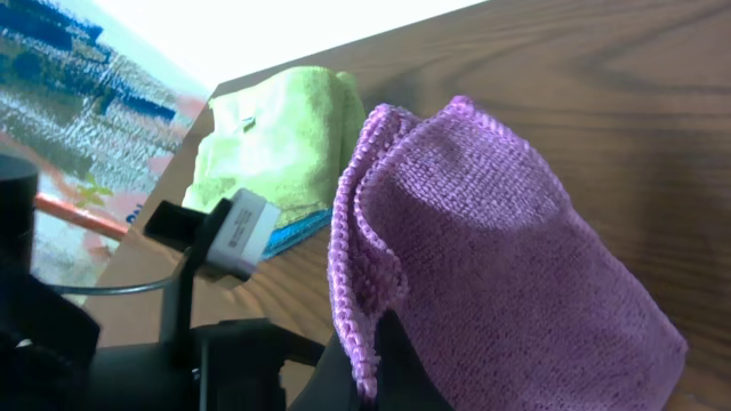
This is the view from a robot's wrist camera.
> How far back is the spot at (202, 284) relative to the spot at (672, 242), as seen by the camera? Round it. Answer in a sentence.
It's 25 cm deeper.
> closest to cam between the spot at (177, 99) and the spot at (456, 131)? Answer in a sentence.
The spot at (456, 131) is nearer.
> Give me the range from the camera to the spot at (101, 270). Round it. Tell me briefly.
Estimated at 89 cm.
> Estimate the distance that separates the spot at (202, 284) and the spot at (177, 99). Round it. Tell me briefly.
Just about 68 cm.
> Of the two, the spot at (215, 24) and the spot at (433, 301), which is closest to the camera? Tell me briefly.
Going with the spot at (433, 301).
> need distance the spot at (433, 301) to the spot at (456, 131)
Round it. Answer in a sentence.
That's roughly 5 cm.
